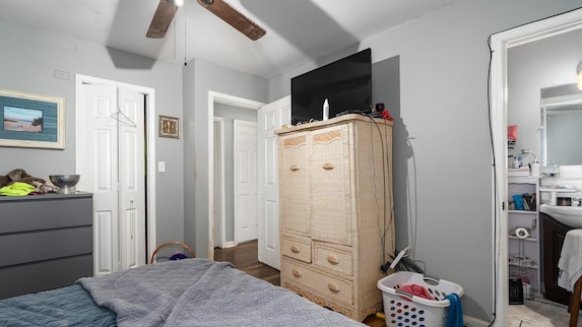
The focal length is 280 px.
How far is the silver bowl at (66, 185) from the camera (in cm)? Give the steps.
Edges: (49, 179), (80, 178)
Physical size ≈ 25.9 cm
Size in the image = √((80 − 49)² + (179 − 178)²) = 31 px
Distance from the camera = focal length × physical size / size in the image = 280 × 25.9 / 31 = 233.9 cm
